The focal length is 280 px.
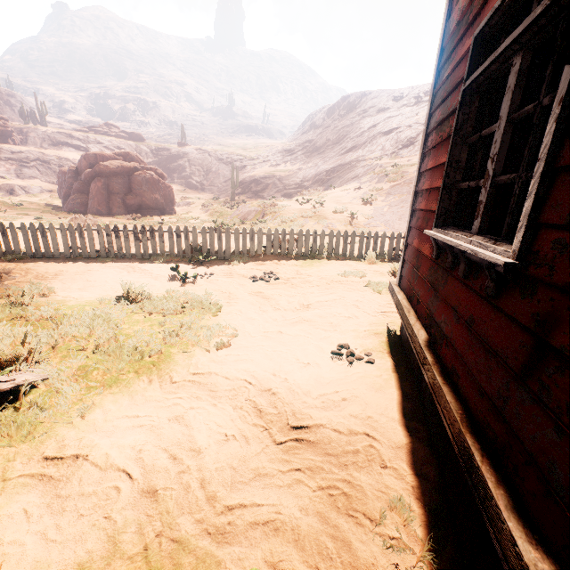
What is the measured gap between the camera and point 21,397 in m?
2.76

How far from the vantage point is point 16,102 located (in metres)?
61.3

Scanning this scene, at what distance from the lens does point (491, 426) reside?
138cm

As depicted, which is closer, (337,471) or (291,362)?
(337,471)

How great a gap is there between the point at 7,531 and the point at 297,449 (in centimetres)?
193

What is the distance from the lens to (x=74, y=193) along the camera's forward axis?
23.4 metres

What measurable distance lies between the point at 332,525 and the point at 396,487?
558 mm

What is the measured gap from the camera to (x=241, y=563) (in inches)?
65.0

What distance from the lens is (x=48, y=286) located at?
6.04 metres

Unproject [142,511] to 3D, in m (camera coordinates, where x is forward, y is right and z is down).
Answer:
(1.90, -0.95, 1.51)

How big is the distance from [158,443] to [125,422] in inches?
17.4

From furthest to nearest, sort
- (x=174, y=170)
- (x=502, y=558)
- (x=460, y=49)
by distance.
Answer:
1. (x=174, y=170)
2. (x=460, y=49)
3. (x=502, y=558)

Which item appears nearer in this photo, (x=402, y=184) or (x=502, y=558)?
(x=502, y=558)

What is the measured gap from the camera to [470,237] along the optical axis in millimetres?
1836

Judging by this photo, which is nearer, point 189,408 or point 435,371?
point 435,371

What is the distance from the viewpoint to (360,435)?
101 inches

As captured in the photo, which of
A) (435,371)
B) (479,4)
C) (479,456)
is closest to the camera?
(479,456)

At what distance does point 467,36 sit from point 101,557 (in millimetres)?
4561

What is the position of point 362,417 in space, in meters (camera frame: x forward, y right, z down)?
(2.76, 0.75, 1.28)

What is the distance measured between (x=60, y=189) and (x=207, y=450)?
33.5 m

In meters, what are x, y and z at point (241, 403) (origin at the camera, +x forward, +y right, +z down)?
(2.92, -0.44, 1.21)

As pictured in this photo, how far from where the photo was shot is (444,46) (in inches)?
122

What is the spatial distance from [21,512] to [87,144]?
5996 centimetres
